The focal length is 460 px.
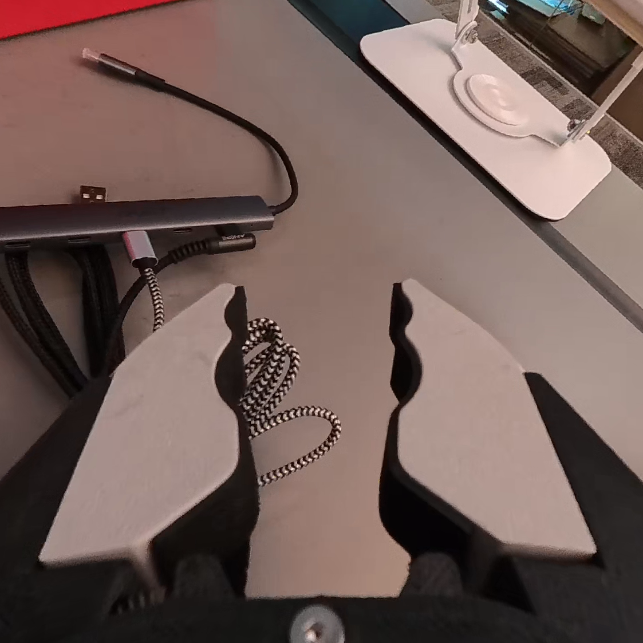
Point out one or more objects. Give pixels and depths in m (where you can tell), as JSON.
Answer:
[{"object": "grey hub", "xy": [125, 222], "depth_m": 0.197}, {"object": "angled plug", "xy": [229, 241], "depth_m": 0.211}, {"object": "white stand", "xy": [488, 127], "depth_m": 0.385}, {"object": "black-and-white braided cable", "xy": [268, 365]}]

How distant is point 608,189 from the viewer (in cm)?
40.9

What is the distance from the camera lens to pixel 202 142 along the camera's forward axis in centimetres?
27.3

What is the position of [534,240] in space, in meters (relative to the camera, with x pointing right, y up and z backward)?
(0.155, 0.060, -0.336)

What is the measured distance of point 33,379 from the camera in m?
0.180

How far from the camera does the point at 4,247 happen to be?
0.177 metres

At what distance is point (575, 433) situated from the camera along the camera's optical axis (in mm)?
80

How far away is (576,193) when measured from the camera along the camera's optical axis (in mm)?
382

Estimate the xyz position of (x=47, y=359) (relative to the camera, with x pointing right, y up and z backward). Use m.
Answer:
(-0.103, -0.014, -0.174)

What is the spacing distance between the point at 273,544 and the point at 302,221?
0.555 ft

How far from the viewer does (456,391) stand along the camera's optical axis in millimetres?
89

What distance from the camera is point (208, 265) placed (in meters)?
0.232
